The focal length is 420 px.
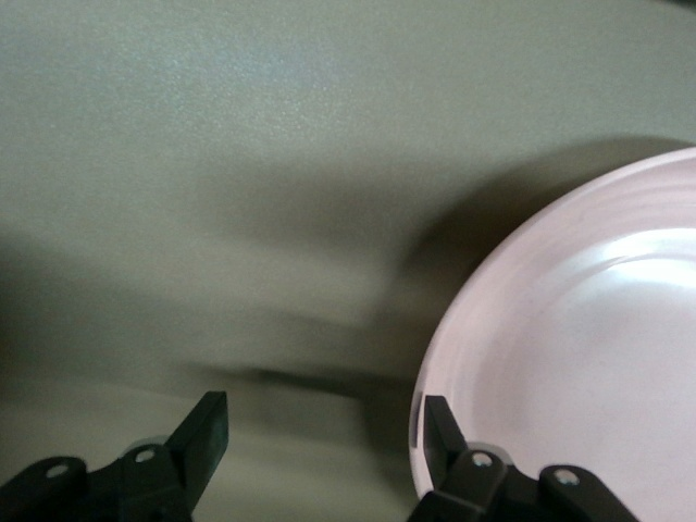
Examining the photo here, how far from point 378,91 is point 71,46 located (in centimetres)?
10.4

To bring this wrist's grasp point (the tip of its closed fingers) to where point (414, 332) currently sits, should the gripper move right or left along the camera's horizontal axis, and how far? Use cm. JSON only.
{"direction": "right", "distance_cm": 3.6}

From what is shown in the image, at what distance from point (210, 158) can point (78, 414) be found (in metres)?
0.123

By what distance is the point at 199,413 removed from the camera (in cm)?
13.6

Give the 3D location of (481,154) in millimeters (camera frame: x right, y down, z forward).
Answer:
(46, -40, 151)

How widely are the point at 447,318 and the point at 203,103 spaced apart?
11.3 cm

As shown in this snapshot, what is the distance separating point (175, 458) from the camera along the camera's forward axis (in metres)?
0.117

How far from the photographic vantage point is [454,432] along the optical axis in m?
0.126

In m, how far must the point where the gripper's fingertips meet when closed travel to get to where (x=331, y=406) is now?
0.013

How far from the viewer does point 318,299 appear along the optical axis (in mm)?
164

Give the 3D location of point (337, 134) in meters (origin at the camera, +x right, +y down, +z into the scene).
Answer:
(-0.005, -0.046, 0.148)

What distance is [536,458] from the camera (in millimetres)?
183

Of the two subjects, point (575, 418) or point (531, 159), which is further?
point (575, 418)

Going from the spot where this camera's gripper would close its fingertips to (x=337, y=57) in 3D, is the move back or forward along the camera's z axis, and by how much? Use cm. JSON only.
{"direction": "back", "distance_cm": 2.3}

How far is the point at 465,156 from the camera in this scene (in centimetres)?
15.1

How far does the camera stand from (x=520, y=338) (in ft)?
0.554

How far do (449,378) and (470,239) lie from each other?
5.6cm

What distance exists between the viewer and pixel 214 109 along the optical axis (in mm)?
146

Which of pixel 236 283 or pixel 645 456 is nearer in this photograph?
pixel 236 283

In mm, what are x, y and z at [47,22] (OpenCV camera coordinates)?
(-100, -80, 138)

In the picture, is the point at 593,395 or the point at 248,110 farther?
the point at 593,395

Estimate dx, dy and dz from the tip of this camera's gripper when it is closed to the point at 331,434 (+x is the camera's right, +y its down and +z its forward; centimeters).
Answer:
(0.2, 1.0, 1.5)

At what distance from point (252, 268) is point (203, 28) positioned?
0.273 ft

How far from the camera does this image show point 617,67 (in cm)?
14.3

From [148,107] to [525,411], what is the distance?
0.188 m
